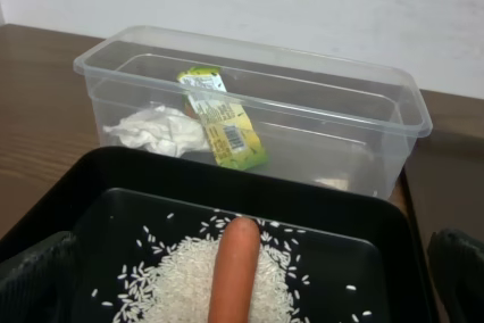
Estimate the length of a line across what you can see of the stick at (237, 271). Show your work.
Actual size ≈ 2.8 cm
Edges: (214, 267), (255, 274)
Size in pixels = √((255 − 214)² + (274 − 267)²) = 42 px
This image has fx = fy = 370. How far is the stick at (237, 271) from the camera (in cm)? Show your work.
Distance = focal length × actual size ÷ size in pixels = 370 × 2.8 ÷ 42 = 24.7 cm
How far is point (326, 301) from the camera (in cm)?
26.3
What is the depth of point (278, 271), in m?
0.281
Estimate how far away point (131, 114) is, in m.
0.346
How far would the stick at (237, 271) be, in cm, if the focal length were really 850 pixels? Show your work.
Distance = focal length × actual size ÷ size in pixels = 850 × 2.8 ÷ 42 = 56.7 cm
